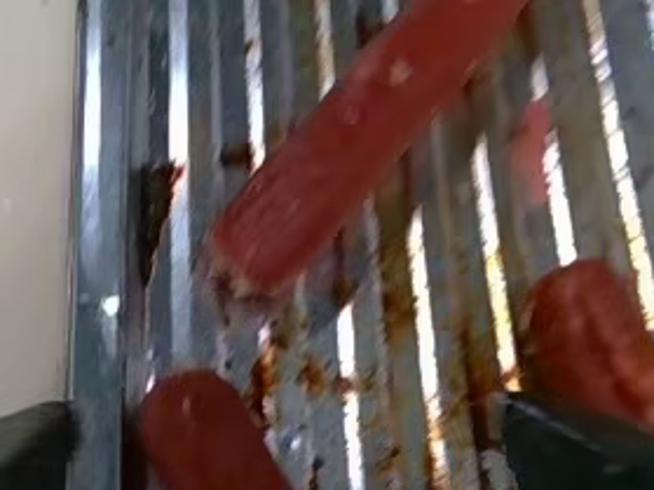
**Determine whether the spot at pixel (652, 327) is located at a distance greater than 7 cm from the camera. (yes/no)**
Yes

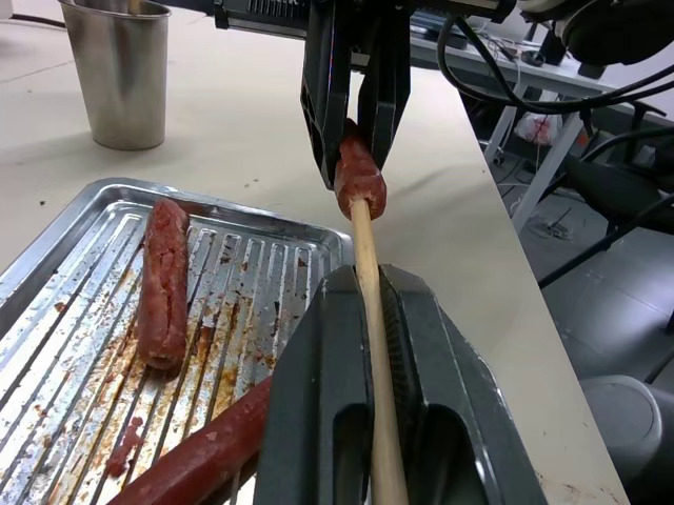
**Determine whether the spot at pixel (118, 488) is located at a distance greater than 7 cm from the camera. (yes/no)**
Yes

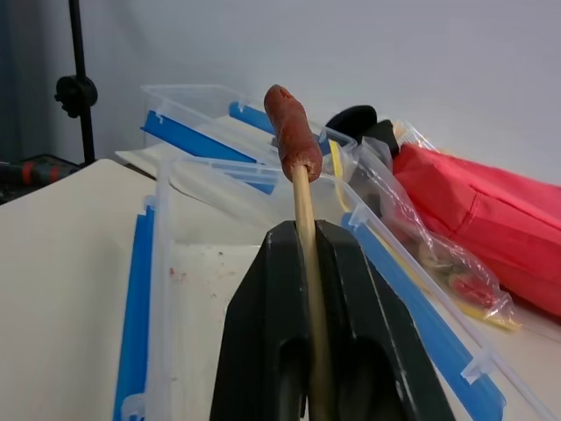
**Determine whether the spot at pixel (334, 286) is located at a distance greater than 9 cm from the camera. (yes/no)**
No

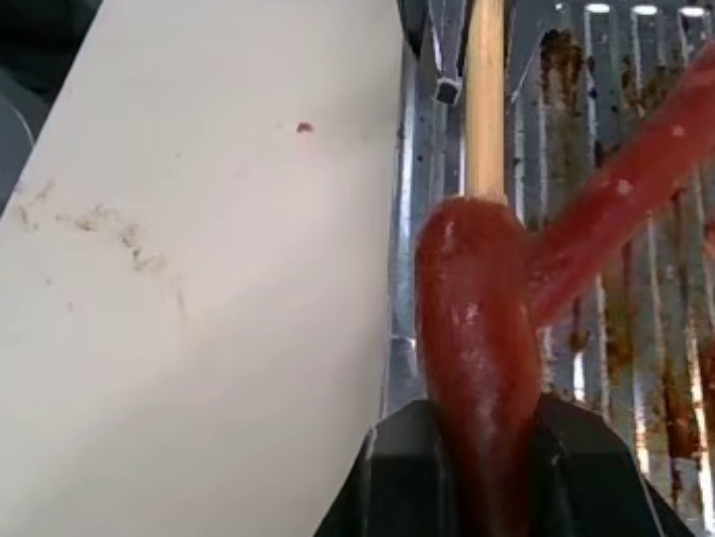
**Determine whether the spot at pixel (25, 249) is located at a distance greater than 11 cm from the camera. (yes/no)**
Yes

